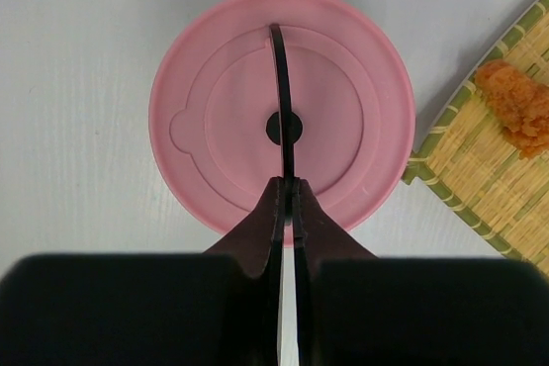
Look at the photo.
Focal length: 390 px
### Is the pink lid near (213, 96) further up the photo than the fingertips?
yes

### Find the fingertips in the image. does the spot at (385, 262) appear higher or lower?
lower

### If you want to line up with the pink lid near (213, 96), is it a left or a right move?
left

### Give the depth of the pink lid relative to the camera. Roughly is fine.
around 0.19 m

